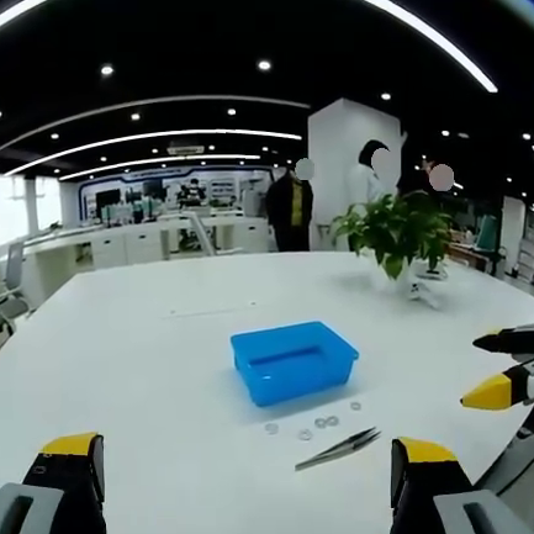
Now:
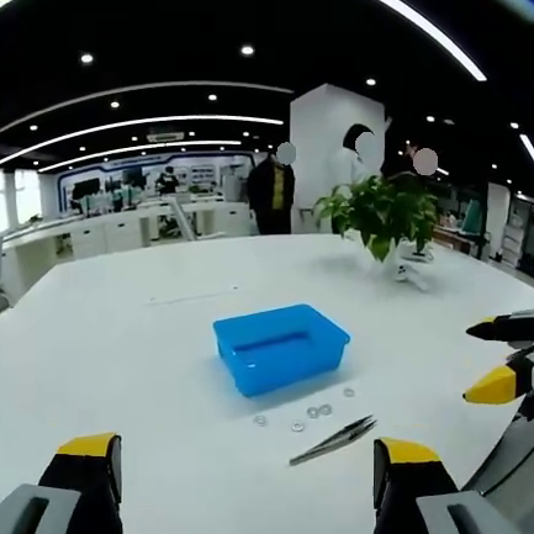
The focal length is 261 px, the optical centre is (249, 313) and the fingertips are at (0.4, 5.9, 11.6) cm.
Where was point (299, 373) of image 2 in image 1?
[310, 386]
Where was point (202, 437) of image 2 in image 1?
[215, 443]
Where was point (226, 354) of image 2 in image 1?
[242, 367]
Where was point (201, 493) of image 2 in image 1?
[211, 495]
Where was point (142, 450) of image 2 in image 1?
[152, 455]
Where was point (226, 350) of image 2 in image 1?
[242, 363]
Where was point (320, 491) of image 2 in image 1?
[322, 496]
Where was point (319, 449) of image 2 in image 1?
[322, 456]
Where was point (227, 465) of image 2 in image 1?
[237, 469]
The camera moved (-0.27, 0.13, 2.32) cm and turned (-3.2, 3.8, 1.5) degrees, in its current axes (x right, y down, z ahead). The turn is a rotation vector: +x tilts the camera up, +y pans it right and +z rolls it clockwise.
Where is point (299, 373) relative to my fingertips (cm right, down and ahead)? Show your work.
Match in image 1: (310, 386)
Lens distortion: small
With the camera's turn undone = (310, 386) rotated by (3.2, -3.8, -1.5) degrees = (293, 368)
Shift in x = 293 - 299 = -6 px, too small to triangulate
Estimated depth ~ 33.8 cm
Right of the camera ~ 6.6 cm
Down from the camera ~ 8.0 cm
Offset = (right, down, depth) - fingertips = (6.6, 8.0, 33.8) - (0.4, 5.9, 11.6) = (6.2, 2.1, 22.2) cm
Between the fingers? no
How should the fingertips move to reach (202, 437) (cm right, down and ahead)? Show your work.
Match in image 1: (215, 443)
Lens distortion: too large to triangulate
Estimated depth ~ 26.7 cm
Right of the camera ~ -5.3 cm
Down from the camera ~ 14.0 cm
Offset = (right, down, depth) - fingertips = (-5.3, 14.0, 26.7) - (0.4, 5.9, 11.6) = (-5.7, 8.1, 15.1) cm
Between the fingers? no
